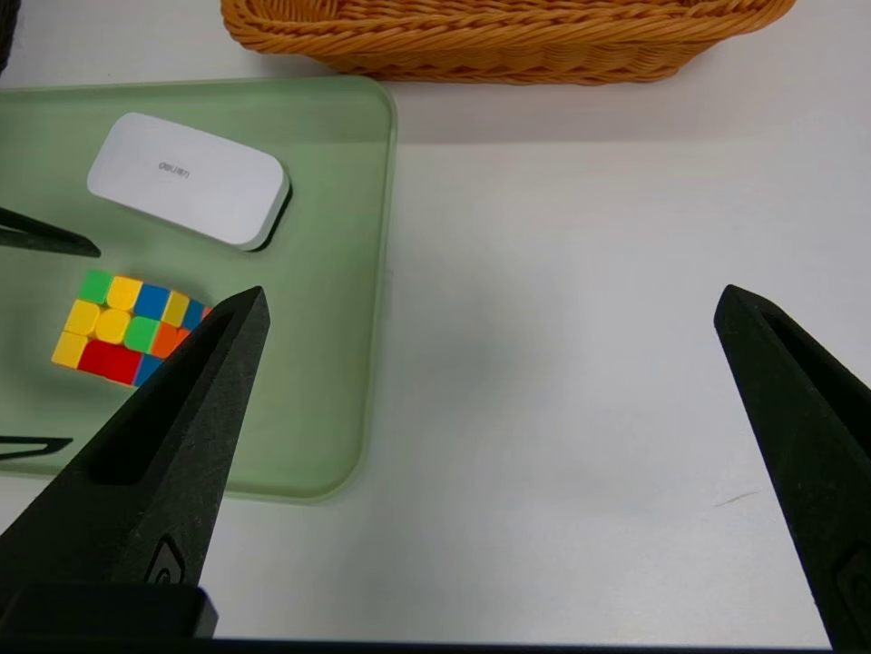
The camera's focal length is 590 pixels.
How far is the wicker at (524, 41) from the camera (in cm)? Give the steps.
Physical span ≈ 24.5 cm
Edges: (239, 41), (717, 41)
Apparent span = 717 − 239 = 478 px
Distance = focal length × physical span ÷ apparent span = 590 × 24.5 ÷ 478 = 30.2 cm
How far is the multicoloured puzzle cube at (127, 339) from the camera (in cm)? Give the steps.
Physical span ≈ 5.4 cm
Edges: (114, 381), (147, 283)
Apparent span = √((147 − 114)² + (381 − 283)²) = 103 px
Distance = focal length × physical span ÷ apparent span = 590 × 5.4 ÷ 103 = 30.9 cm
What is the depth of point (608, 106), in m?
0.364
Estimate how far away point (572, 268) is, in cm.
34.4
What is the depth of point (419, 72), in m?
0.372
